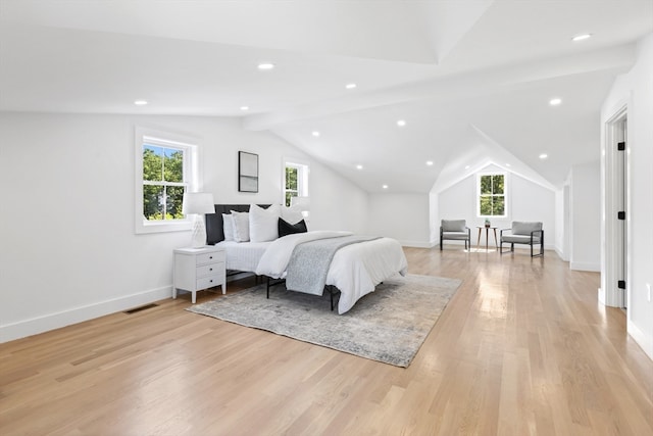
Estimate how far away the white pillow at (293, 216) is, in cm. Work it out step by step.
Edges: (280, 215), (303, 215)
True size ≈ 36.1 cm
Size in the image = 303 - 280 = 23 px
Focal length ≈ 330 px
Distance from the camera = focal length * true size / size in the image = 330 * 36.1 / 23 = 518.0 cm
